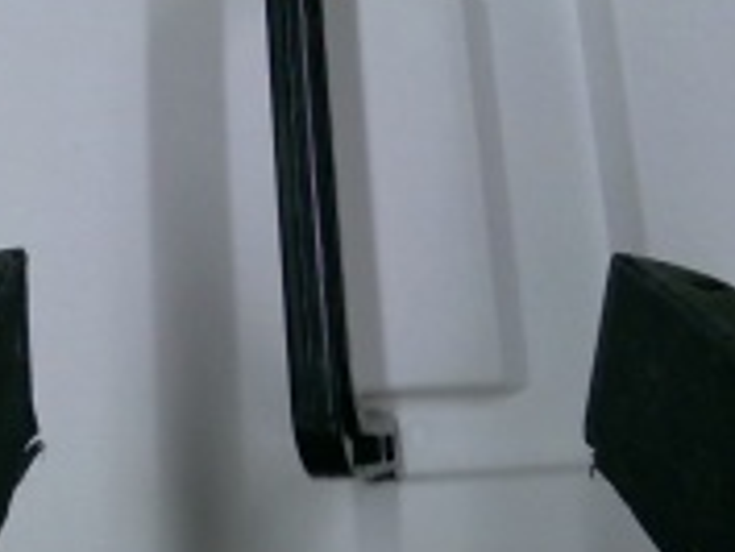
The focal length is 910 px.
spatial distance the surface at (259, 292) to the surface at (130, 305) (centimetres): 2
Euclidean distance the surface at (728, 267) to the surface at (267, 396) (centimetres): 10
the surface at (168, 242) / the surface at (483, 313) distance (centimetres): 6
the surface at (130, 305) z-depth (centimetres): 16
